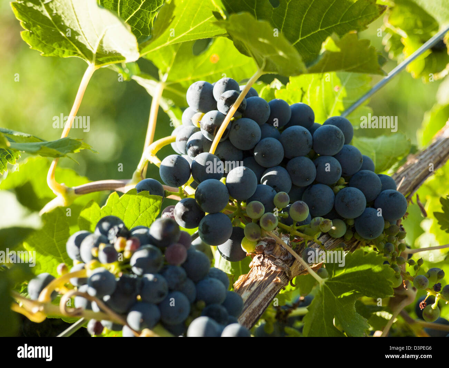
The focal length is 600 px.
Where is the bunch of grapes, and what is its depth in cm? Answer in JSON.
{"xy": [270, 174], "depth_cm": 33.2}
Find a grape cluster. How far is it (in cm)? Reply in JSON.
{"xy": [148, 280], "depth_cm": 25.8}
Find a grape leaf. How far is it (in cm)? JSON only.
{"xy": [347, 295], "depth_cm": 33.7}
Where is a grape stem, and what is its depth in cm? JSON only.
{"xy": [233, 109], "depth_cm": 32.0}
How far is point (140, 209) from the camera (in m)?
0.323
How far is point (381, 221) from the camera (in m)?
0.341
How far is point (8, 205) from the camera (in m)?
0.280
